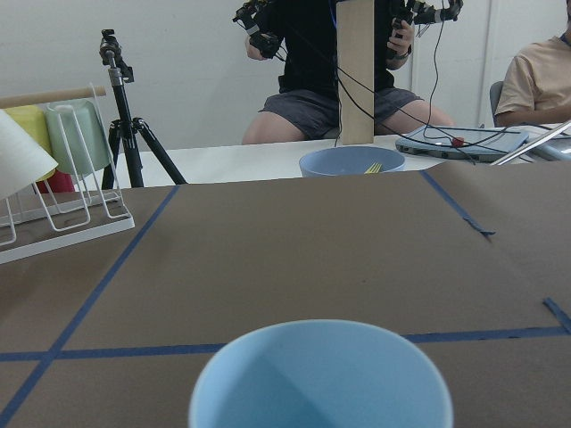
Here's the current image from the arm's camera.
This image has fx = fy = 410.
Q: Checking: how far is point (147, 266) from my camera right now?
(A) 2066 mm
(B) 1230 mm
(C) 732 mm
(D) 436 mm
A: D
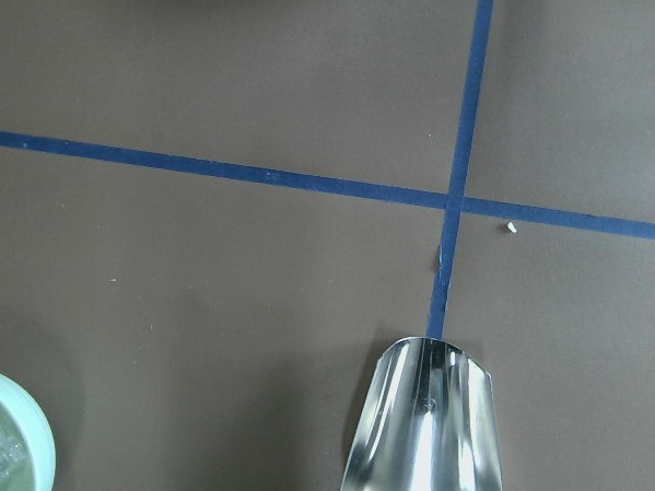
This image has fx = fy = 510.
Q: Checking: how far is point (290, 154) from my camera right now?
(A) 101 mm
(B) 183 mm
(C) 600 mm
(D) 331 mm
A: D
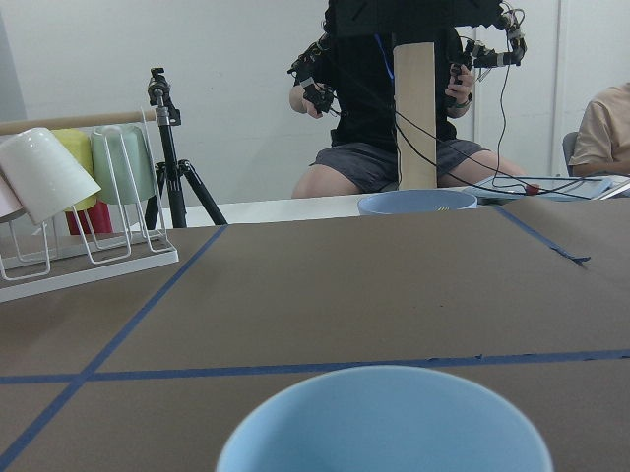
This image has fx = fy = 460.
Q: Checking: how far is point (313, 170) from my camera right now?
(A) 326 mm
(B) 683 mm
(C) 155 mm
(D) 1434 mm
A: D
